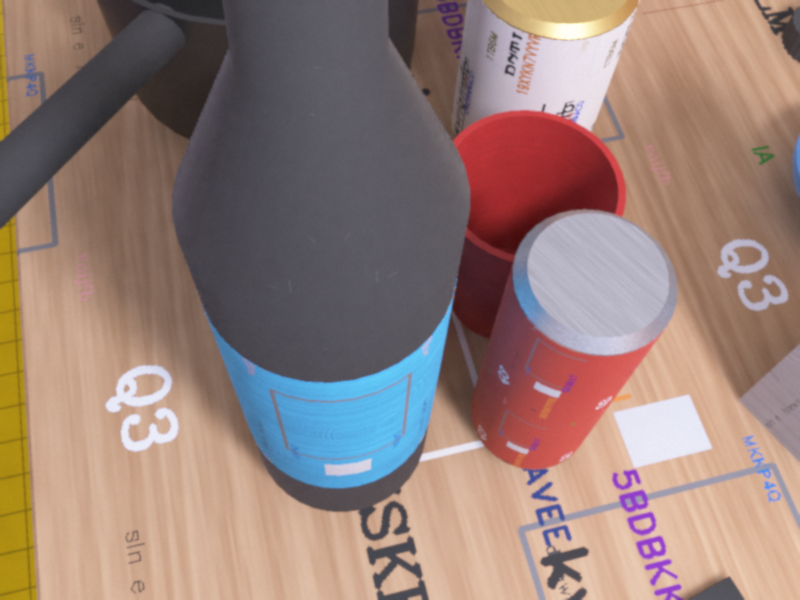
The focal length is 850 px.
Of the two, the can @ (569, 334) and the spot at (221, 373), the farther is the spot at (221, 373).
From the look of it, the spot at (9, 143) is 31.1 centimeters from the camera.
Along the camera's viewing axis, the spot at (235, 48) is 16.1 centimeters out.
Measured point to point, the spot at (395, 461) and the can @ (569, 334) are 9.8 centimeters apart.
From the viewpoint of this photo, the spot at (395, 461) is 32.5 centimeters away.
Straight-line distance, the spot at (54, 209) to the spot at (235, 48): 30.6 centimeters.
From the look of it, the spot at (54, 209) is 43.1 centimeters from the camera.
The photo places the spot at (496, 522) at a depth of 36.6 centimeters.
